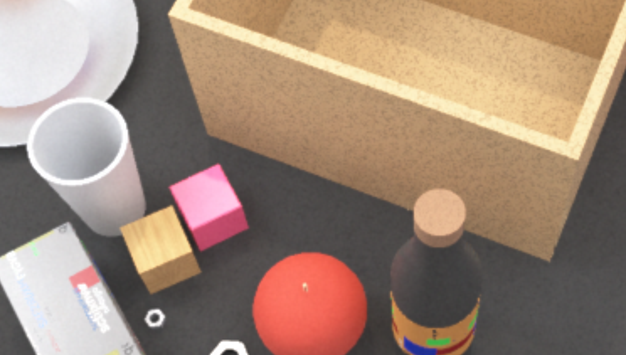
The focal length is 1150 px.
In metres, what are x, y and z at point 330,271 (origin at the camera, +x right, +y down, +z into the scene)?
(0.013, 0.067, 0.821)

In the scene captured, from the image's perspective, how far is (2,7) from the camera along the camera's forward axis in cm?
103.2

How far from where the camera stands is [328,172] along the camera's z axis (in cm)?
92.3

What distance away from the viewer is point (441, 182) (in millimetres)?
850

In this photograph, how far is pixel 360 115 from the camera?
815 mm

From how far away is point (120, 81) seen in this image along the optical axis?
0.97m

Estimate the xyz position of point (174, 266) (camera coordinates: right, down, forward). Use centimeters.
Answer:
(-10.5, 6.8, 87.8)

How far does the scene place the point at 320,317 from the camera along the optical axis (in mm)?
804

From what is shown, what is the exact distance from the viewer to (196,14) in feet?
2.66

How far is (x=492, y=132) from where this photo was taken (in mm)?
754

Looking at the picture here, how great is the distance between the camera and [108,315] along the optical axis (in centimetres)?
81.9

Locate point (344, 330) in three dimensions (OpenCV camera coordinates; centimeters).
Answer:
(2.2, 10.9, 81.2)
